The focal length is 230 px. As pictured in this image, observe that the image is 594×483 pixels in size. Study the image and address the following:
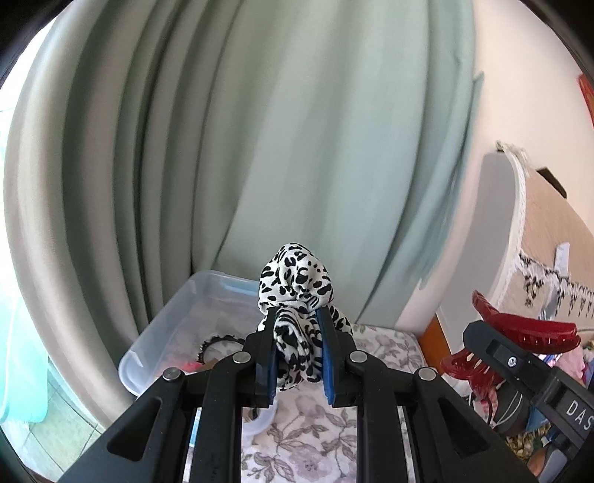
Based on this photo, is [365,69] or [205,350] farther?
[205,350]

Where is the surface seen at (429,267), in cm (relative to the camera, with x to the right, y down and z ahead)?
(29.4, 2.8, 43.5)

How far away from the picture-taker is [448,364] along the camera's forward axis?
10.5 cm

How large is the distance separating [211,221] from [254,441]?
447mm

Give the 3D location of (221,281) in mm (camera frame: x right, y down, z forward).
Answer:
(-152, 56, 447)

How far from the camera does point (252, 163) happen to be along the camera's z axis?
0.39m

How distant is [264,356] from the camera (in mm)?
80

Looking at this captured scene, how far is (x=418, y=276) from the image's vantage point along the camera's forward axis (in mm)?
517

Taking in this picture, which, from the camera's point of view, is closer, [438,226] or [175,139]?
[175,139]

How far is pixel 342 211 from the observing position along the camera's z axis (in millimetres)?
457

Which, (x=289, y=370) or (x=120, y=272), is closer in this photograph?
(x=289, y=370)

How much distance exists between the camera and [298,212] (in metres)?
0.44

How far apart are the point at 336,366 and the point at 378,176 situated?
39.9 centimetres

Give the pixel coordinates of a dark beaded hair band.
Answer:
[214,340]

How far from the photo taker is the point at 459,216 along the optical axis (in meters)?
0.45

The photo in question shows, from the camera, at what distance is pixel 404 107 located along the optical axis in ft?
1.05

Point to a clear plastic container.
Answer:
(156, 334)

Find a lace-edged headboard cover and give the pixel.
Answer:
[550,238]

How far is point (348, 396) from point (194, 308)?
0.42 metres

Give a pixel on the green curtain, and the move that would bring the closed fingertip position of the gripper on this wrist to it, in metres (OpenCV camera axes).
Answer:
(297, 130), offset (0.003, -0.252, 0.224)

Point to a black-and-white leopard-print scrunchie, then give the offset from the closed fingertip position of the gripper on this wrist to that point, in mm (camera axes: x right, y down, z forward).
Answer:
[297, 282], offset (1, -20, -12)

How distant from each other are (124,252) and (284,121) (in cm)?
35.7
